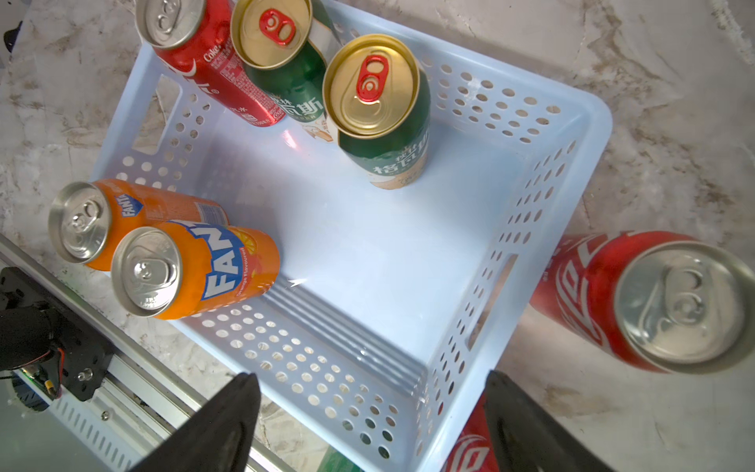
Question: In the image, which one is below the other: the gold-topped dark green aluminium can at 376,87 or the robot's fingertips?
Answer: The robot's fingertips appear below the gold-topped dark green aluminium can at 376,87 in the image.

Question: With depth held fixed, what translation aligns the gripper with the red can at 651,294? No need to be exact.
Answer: The offset is 13 cm right and 1 cm up.

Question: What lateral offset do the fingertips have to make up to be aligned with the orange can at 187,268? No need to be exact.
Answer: Something like 12 cm left.

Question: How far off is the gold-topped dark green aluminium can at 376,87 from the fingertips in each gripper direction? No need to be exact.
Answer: Should be 0 cm right, 9 cm up and 10 cm forward.

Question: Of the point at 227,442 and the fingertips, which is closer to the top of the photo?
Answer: The fingertips are closer to the top edge than the point at 227,442.

